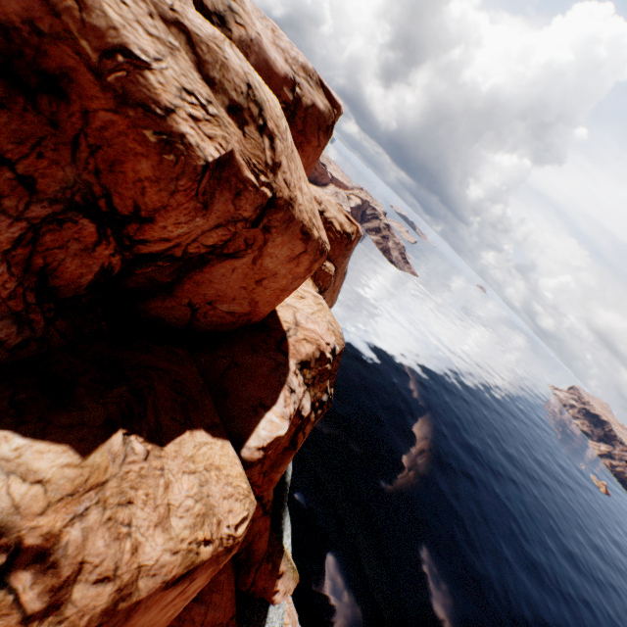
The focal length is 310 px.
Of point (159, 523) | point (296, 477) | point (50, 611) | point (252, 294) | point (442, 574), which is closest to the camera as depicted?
point (50, 611)

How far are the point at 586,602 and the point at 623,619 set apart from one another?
46.7 ft

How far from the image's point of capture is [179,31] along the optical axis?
10.7 meters

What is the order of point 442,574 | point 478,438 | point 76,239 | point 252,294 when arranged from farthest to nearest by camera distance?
1. point 478,438
2. point 442,574
3. point 252,294
4. point 76,239

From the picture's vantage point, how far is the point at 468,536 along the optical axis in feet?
151

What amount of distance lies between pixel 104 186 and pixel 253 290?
974cm

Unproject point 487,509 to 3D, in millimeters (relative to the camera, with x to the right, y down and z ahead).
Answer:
(30022, 33913, 54125)

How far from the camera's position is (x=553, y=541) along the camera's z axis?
62156mm

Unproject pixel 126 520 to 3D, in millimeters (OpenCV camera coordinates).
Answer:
(-5674, 6300, 9531)

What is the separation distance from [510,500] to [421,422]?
81.5 feet

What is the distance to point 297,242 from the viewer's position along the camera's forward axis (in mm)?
17797

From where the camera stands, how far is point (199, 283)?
1609 centimetres

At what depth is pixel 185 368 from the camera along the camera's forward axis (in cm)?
1438

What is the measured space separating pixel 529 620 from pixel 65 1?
70.0 m

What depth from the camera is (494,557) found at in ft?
153

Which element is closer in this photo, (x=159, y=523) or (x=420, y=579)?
(x=159, y=523)

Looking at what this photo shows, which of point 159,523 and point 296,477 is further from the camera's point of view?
point 296,477

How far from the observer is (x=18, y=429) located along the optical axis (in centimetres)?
785

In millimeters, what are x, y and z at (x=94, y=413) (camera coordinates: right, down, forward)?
(-6570, 3013, 9406)

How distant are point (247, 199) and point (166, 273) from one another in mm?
5529

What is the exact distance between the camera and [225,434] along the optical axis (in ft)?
51.2

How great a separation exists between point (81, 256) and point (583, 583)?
9226 centimetres

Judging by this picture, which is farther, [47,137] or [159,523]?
[159,523]
